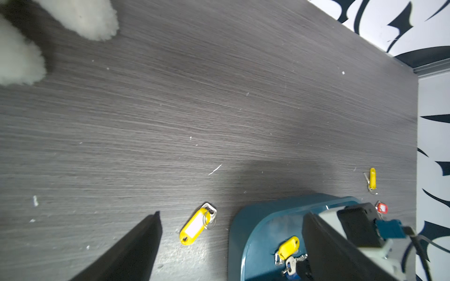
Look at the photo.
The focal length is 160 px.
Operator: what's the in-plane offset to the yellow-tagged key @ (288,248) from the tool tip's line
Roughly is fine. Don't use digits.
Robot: ten centimetres right / nineteen centimetres down
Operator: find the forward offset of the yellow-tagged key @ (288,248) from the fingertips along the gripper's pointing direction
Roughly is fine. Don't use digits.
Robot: nine centimetres
